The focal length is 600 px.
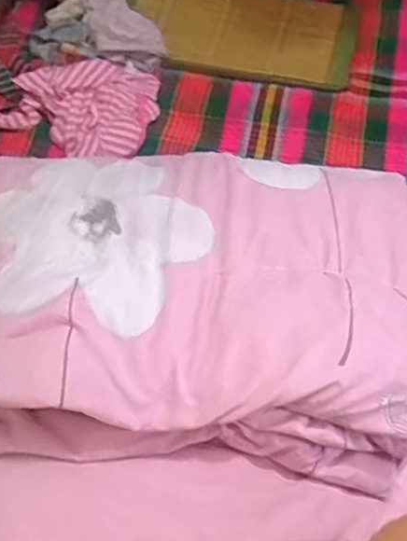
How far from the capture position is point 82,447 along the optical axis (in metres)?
0.61

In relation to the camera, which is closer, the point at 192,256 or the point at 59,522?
the point at 59,522

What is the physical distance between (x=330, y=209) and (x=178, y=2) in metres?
0.63

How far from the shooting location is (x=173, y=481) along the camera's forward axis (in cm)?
60.0

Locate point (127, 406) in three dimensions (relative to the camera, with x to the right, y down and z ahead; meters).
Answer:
(-0.072, 0.129, 0.580)

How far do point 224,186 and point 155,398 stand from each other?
29.4 cm

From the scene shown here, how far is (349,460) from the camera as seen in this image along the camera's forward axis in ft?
2.16

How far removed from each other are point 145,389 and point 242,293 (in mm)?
154

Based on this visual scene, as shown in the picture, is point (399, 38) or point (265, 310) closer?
point (265, 310)

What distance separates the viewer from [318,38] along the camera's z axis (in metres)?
1.10

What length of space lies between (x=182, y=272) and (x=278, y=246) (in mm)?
120

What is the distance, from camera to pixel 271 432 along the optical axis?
0.62 meters

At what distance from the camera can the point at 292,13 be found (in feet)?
3.65

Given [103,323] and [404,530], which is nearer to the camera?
[404,530]

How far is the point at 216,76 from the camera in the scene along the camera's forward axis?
1.14m

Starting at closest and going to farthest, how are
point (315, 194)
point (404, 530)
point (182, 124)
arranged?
point (404, 530)
point (315, 194)
point (182, 124)

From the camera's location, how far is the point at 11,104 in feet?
3.59

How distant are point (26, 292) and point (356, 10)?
92.6cm

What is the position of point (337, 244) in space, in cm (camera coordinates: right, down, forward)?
(16.5, -3.2, 72.6)

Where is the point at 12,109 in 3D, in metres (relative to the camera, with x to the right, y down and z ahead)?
(-0.346, -0.294, 1.090)

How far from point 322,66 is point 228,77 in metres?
0.18

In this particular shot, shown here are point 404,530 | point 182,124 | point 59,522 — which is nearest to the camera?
point 404,530

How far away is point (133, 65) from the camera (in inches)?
43.89
